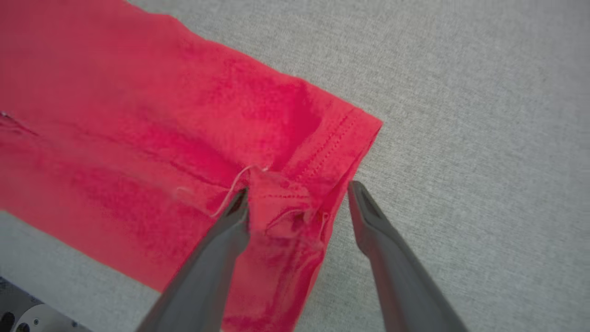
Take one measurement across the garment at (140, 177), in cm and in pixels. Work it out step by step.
Real size ≈ 13.9 cm
Edge pixels: (101, 261), (206, 40)
Size in the image = √((206 − 101)² + (261 − 40)²) = 245 px
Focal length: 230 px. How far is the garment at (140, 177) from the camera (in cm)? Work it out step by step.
Depth = focal length × real size / size in the image = 230 × 13.9 / 245 = 13.0 cm
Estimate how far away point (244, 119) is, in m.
0.13
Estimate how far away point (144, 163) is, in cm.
12.3
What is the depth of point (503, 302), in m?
0.12
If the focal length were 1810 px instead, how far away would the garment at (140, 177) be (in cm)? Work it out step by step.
Depth = focal length × real size / size in the image = 1810 × 13.9 / 245 = 102.7 cm
